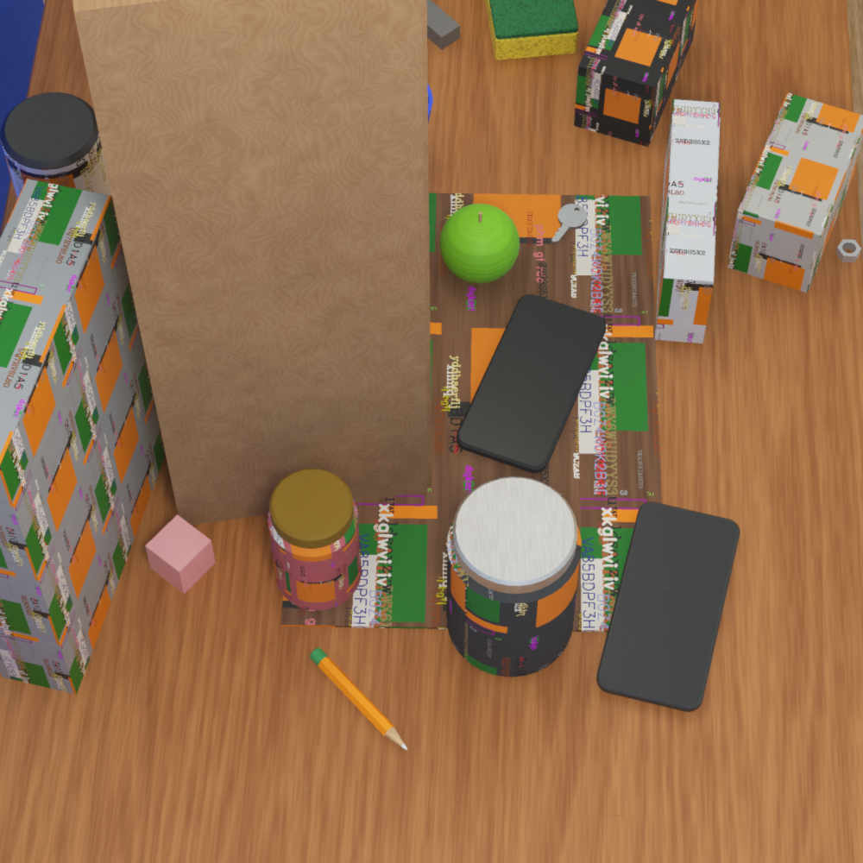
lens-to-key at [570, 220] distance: 173 cm
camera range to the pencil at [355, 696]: 151 cm
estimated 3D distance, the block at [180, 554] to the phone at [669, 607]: 34 cm
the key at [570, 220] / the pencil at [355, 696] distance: 44 cm
